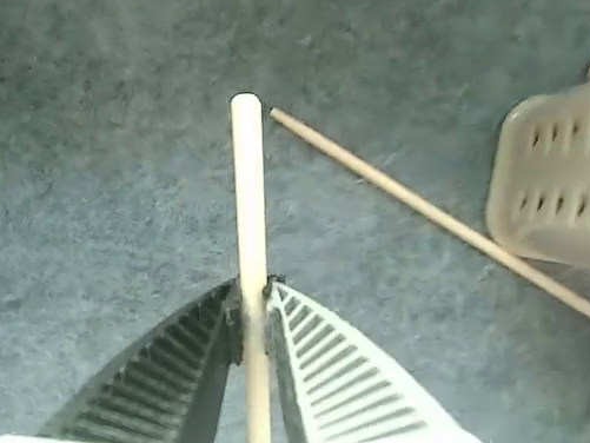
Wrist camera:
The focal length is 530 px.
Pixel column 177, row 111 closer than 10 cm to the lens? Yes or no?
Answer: No
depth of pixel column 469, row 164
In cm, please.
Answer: 25.7
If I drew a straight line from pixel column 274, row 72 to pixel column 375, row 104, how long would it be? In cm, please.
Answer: 5.0
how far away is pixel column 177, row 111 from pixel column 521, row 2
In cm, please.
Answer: 16.9
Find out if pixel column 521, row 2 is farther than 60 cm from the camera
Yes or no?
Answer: No
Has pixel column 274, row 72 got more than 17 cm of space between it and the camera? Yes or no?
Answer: Yes
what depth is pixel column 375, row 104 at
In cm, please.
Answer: 25.7
